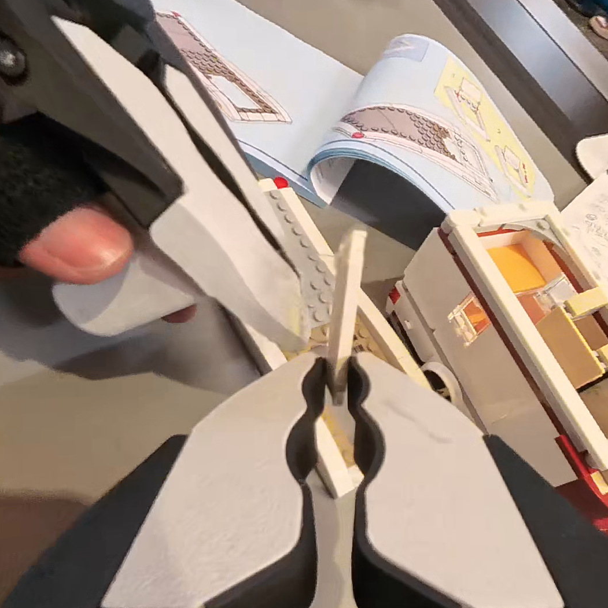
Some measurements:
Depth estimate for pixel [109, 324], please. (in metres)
0.141 m

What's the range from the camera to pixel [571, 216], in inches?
12.7 in

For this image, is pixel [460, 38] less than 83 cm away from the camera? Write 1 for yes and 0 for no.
1

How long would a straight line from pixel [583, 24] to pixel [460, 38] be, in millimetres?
3547 mm

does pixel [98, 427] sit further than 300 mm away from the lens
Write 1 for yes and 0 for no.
0

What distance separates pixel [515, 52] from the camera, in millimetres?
460 mm

